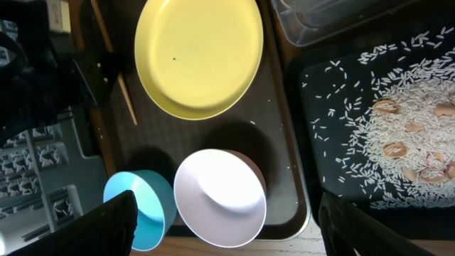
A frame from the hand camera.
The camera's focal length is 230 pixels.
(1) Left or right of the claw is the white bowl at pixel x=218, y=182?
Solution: left
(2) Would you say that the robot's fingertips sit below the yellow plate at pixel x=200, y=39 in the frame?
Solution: yes
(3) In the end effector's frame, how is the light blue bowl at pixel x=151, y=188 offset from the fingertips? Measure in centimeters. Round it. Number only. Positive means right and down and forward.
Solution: (-10, 13, 17)
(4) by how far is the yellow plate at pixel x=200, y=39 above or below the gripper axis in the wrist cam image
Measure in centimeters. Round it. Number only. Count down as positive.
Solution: -5
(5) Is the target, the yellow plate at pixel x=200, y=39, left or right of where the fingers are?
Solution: left
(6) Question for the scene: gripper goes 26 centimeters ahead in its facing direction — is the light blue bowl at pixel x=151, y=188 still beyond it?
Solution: no
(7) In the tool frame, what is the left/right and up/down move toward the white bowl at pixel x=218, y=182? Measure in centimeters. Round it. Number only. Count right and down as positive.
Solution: (-1, 13)
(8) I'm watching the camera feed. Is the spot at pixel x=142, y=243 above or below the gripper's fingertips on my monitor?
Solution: below
